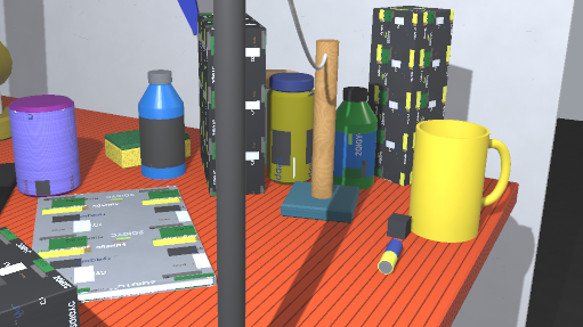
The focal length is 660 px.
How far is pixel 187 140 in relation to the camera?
91.9 cm

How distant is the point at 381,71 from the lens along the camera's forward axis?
82.7 cm

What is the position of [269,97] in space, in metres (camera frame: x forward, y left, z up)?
(0.805, 0.027, 0.081)

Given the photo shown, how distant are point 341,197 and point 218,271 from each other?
38.1cm

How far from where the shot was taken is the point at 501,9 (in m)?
1.07

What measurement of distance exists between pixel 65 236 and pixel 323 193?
0.923 feet

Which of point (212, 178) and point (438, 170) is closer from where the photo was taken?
point (438, 170)

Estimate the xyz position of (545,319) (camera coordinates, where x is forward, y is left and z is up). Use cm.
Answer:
(227.3, -85.5, -52.6)

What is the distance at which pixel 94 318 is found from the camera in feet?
1.74

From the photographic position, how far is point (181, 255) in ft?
2.03

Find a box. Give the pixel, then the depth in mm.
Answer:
(1, 318), 404 mm

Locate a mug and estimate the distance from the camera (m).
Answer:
[452, 179], 0.663 m

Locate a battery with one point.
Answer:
(390, 256)

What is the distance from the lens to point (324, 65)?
702 millimetres

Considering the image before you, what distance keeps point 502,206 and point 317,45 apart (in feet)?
0.95

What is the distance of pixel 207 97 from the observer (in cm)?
76.5

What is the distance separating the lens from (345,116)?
0.80m

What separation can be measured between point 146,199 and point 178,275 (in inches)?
7.34
